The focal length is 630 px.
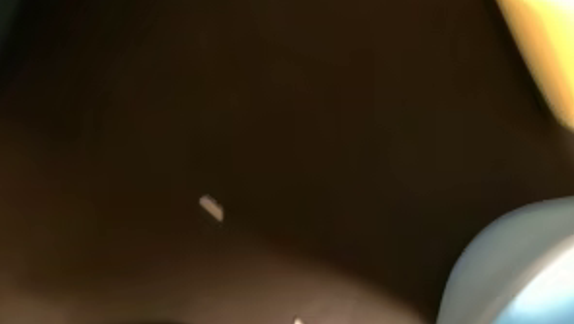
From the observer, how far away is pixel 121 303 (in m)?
0.152

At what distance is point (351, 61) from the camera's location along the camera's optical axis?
6.02 inches

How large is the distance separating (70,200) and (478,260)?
0.304ft

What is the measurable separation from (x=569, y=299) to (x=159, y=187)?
96mm

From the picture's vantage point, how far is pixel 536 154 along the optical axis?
15.1 centimetres

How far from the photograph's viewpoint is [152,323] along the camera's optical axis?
152 mm

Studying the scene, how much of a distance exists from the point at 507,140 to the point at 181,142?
0.255 feet

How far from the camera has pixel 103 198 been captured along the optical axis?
6.03 inches

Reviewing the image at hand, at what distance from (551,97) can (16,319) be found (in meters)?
0.134

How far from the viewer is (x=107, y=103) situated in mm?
154

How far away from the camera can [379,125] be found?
15.2cm

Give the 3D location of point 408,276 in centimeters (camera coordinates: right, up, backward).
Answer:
(3.0, -2.8, -15.1)

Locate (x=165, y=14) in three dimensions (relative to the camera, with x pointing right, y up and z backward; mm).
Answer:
(-26, 33, -154)

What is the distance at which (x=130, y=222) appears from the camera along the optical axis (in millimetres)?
153

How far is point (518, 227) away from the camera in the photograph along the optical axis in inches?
5.33

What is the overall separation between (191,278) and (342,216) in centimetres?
3.8

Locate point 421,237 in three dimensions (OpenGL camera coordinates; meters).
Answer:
(0.033, -0.018, -0.151)

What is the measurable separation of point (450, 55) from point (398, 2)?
0.058 feet
